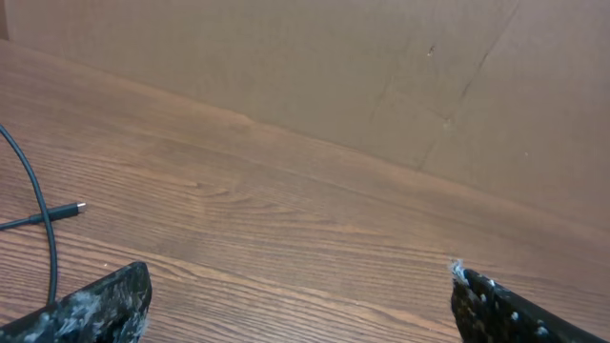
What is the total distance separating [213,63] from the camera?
56.5cm

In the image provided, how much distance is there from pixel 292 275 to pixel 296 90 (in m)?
0.378

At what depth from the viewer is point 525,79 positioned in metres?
0.571

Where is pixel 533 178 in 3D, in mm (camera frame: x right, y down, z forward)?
(502, 15, 678)

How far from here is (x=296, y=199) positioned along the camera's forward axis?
0.428 m

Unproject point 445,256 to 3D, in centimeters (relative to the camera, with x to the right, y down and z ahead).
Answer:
(19.3, 11.7, 42.5)

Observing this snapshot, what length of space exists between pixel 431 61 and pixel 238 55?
0.348 meters

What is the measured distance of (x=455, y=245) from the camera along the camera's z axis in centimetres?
45.9

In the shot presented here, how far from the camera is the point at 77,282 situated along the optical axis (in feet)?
0.783

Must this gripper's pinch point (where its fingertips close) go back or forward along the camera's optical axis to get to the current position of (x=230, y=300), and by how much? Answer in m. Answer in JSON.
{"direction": "forward", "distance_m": 0.174}

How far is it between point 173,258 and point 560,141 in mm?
749

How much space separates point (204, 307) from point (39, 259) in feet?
0.444

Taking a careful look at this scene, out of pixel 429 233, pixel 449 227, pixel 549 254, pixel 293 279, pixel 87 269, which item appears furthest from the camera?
pixel 549 254

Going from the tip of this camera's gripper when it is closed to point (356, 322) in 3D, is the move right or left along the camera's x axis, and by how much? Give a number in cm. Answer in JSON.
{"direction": "right", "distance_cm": 4.9}

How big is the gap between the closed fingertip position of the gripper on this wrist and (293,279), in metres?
0.227

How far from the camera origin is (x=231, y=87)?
0.587 meters

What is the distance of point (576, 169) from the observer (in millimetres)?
664

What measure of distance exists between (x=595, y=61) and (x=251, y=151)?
0.633 meters

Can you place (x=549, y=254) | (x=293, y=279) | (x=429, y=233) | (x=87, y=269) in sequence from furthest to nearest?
(x=549, y=254), (x=429, y=233), (x=293, y=279), (x=87, y=269)

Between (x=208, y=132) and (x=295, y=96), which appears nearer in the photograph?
(x=208, y=132)

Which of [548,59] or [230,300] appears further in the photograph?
[548,59]

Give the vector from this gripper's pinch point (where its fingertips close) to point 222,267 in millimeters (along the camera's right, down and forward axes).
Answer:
(-79, 57, 199)

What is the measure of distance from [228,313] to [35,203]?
0.688 feet

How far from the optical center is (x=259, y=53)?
0.555 metres

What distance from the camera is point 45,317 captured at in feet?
0.198

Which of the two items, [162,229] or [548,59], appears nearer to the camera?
[162,229]

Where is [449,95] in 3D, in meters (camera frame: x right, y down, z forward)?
(0.274, -0.146, 0.589)
